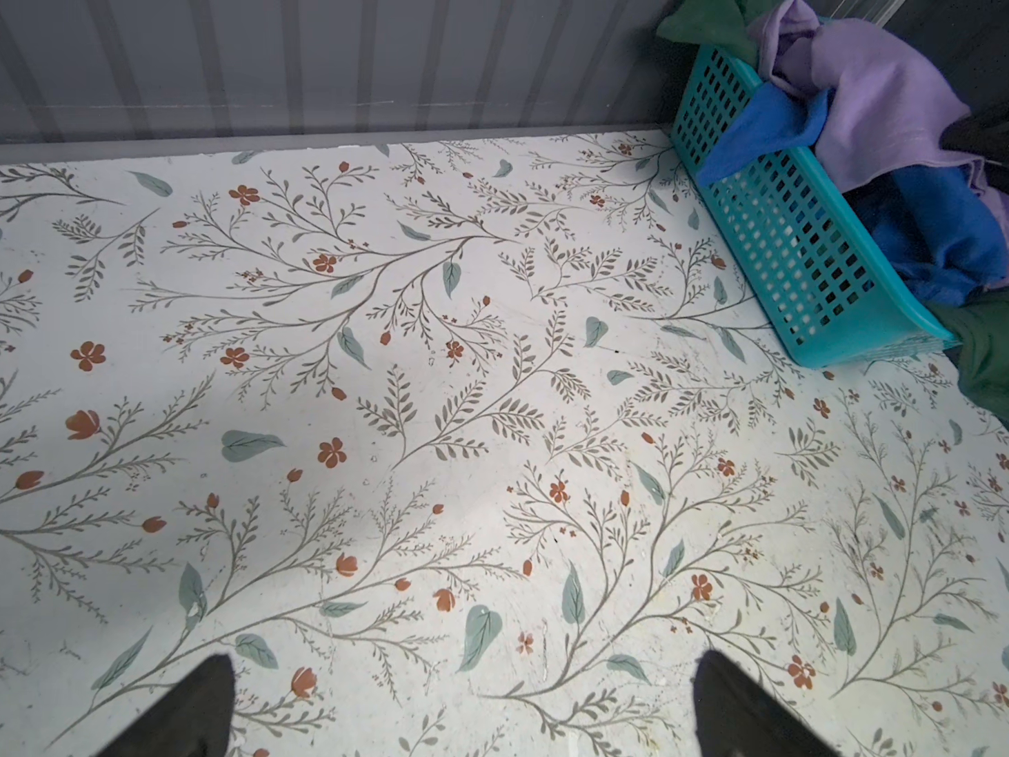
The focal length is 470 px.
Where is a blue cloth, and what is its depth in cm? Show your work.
Location: (937, 234)
Opposite edges: (896, 170), (974, 293)
Size in the image = √((974 - 896)² + (293 - 170)²) = 146 px
Real size ≈ 9.4 cm
Distance from the camera = focal length × real size / size in the image = 470 × 9.4 / 146 = 30.3 cm
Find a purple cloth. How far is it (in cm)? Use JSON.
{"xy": [896, 107], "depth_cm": 31.3}
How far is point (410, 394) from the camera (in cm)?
29.9
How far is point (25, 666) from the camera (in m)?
0.199
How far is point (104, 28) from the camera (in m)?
0.293
